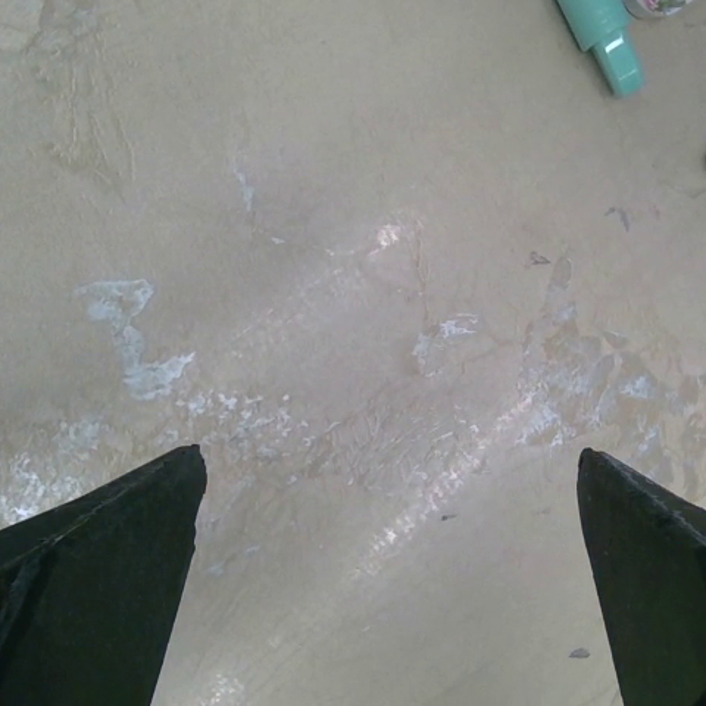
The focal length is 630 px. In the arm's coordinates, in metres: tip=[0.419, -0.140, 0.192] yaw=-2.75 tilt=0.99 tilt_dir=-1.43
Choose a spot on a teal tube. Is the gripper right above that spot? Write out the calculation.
Teal tube: pixel (603, 33)
Where the gripper would land: (277, 439)
Gap right in the picture ≈ 0.180 m
Gap up in the picture ≈ 0.238 m
Picture right, in the arm's axes = (cos(yaw), sin(yaw)) = (cos(-2.75), sin(-2.75)) = (-0.924, -0.382)
Picture up, in the arm's axes = (-sin(yaw), cos(yaw)) = (0.382, -0.924)
Move = gap right × picture right + gap up × picture up = 0.180 × (-0.924, -0.382) + 0.238 × (0.382, -0.924) = (-0.075, -0.289) m
New position = tip + move = (0.419, -0.140) + (-0.075, -0.289) = (0.344, -0.429) m
Distance to move = √((-0.075)² + (-0.289)²) = 0.299 m
Lined up (within 0.02 m)? 0.299 ≥ 0.02, so no
